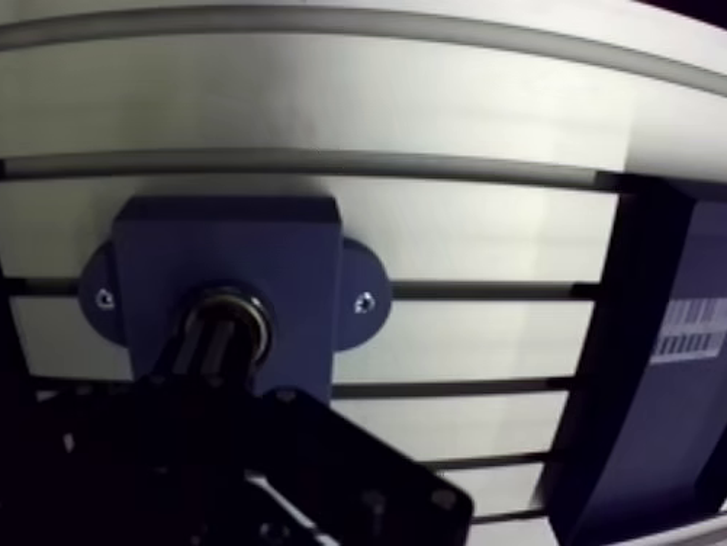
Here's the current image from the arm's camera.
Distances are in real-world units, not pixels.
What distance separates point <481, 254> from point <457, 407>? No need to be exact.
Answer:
3 in
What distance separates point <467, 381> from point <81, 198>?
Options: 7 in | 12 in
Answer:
7 in
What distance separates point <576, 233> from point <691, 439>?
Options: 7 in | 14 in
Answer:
7 in
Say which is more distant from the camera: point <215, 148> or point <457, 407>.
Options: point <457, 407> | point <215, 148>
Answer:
point <457, 407>
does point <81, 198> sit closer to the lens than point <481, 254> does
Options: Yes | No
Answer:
Yes
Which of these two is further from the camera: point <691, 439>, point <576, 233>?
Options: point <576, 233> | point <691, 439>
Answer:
point <691, 439>
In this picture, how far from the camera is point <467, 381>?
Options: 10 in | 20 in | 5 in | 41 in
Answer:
10 in
